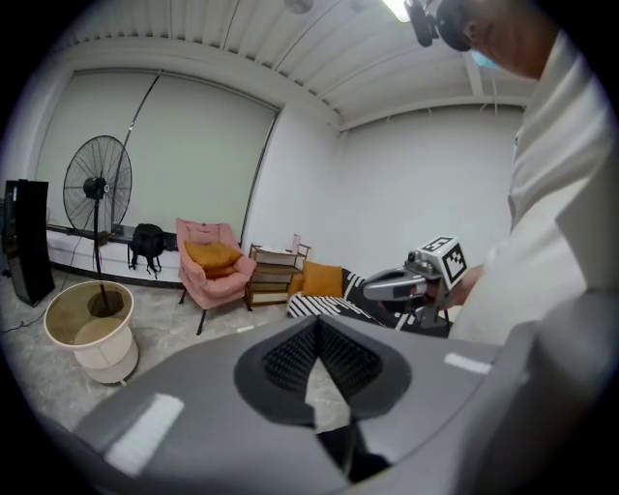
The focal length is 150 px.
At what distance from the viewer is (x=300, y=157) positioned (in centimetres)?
183.7

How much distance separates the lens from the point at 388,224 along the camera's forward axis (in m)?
1.443

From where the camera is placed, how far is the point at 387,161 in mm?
1488

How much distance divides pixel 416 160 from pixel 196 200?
2.528m

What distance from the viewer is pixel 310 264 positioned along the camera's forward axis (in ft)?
5.092

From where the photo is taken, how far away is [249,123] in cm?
151.3

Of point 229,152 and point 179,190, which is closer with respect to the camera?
point 179,190

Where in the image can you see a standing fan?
(98, 184)

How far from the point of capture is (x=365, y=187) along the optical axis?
1.717 meters

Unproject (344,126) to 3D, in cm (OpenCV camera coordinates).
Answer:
(56.6, -192.0, 192.5)

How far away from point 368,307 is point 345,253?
72.5 cm

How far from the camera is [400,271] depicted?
10.15 inches

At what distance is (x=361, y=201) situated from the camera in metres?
1.747

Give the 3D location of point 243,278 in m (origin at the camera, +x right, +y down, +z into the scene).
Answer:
(-0.636, 0.323, 1.312)

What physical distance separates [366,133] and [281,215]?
1.725 meters

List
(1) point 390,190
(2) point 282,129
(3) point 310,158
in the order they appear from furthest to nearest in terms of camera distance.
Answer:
(3) point 310,158 → (2) point 282,129 → (1) point 390,190

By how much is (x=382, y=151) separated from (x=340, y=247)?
1362mm
